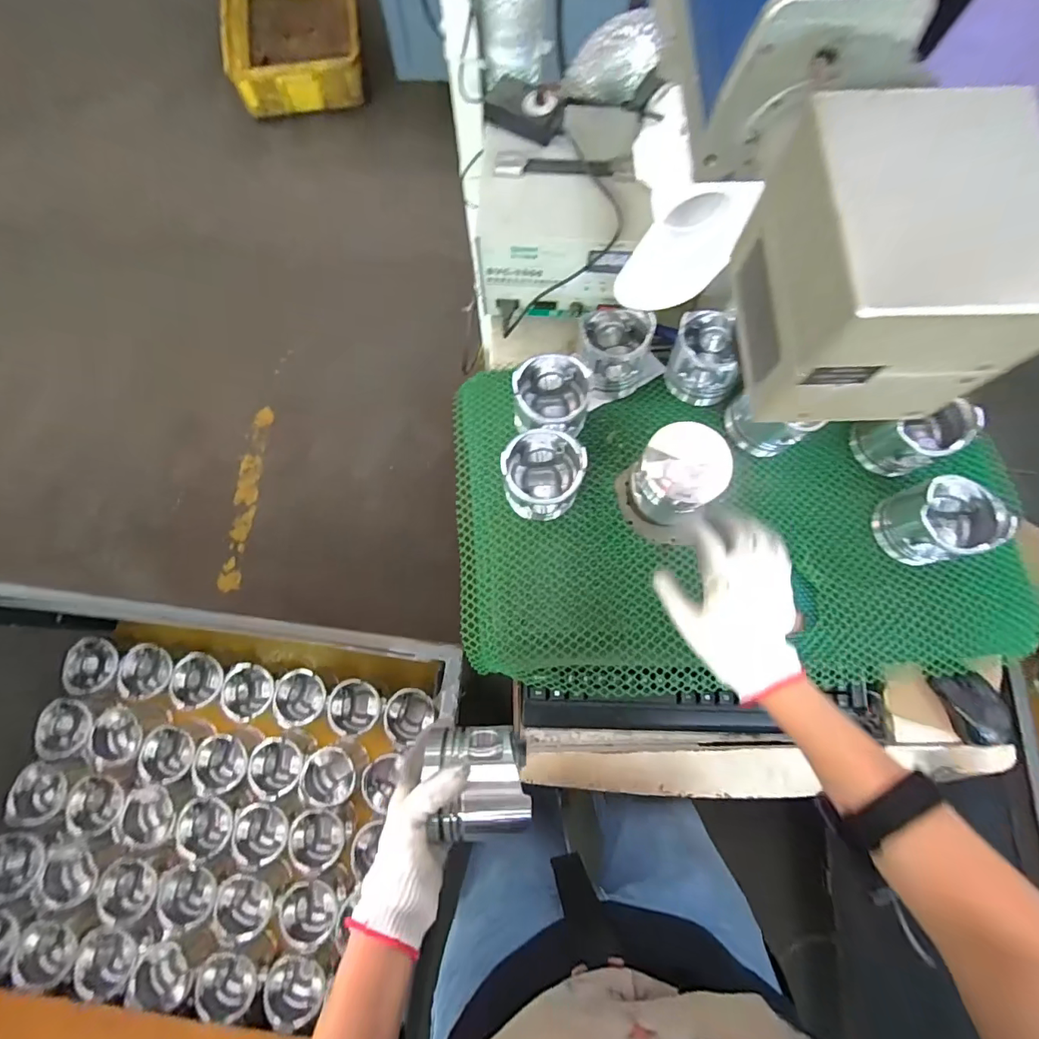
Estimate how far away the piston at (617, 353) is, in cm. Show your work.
Opposite edges: (616, 307), (616, 399)
Actual span ≈ 12.0 cm
Span in the image = 399 − 307 = 92 px
Focal length ≈ 490 px
Distance from the camera = focal length × actual span ÷ span in the image = 490 × 12.0 ÷ 92 = 63.9 cm
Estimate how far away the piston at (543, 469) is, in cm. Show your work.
Opposite edges: (543, 428), (543, 521)
Actual span ≈ 11.0 cm
Span in the image = 521 − 428 = 93 px
Distance from the camera = focal length × actual span ÷ span in the image = 490 × 11.0 ÷ 93 = 58.0 cm
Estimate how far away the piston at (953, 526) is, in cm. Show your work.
Opposite edges: (875, 541), (1013, 511)
Actual span ≈ 16.6 cm
Span in the image = √((1013 − 875)² + (541 − 511)²) = 141 px
Distance from the camera = focal length × actual span ÷ span in the image = 490 × 16.6 ÷ 141 = 57.7 cm
